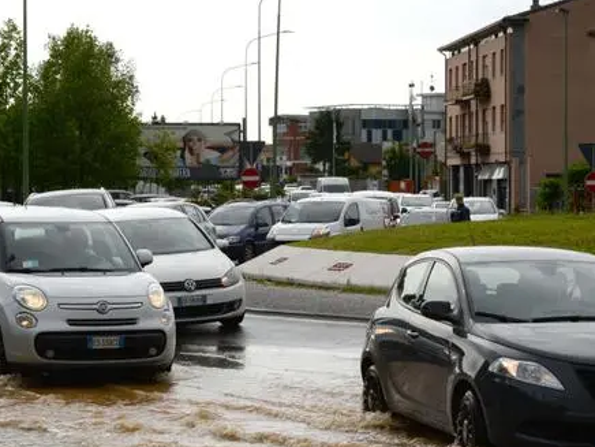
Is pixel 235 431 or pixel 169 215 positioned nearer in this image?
pixel 235 431

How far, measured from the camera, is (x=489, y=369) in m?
11.7

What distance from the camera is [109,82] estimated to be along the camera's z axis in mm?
71555

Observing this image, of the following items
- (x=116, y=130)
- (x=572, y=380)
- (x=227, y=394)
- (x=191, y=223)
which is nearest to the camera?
(x=572, y=380)

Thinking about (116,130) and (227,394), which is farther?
(116,130)

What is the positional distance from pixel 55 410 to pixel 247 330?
339 inches

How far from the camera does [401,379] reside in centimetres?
1339

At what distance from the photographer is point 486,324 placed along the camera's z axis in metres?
12.3

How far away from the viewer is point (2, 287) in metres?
17.1

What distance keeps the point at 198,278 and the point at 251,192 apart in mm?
37183

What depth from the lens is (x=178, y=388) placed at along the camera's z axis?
16.6 meters

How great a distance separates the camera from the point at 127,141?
71.4 meters

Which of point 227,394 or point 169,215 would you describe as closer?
point 227,394

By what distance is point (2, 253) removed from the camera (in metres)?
17.7

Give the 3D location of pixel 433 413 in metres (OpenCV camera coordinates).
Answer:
(0.97, 1.35, 12.67)

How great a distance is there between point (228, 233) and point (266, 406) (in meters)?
29.1

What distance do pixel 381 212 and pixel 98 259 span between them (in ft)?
88.5

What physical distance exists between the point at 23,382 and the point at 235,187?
52798 millimetres

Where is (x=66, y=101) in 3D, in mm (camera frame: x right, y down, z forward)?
(-9186, -4828, 69978)

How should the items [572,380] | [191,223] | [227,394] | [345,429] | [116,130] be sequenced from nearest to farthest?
1. [572,380]
2. [345,429]
3. [227,394]
4. [191,223]
5. [116,130]

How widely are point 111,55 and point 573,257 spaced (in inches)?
2468

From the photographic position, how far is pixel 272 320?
83.0 feet

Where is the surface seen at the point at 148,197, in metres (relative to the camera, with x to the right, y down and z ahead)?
(-5.27, -0.92, 62.26)
